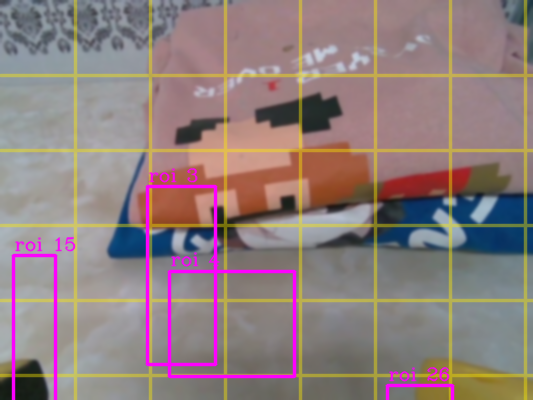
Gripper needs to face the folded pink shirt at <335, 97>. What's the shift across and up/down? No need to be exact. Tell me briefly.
0.05 m to the right and 0.05 m up should do it.

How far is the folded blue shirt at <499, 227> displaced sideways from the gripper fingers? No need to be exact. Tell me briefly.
That's 0.14 m to the right.

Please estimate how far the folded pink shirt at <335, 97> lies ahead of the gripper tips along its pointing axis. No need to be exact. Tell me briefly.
Roughly 0.13 m ahead of the tips.

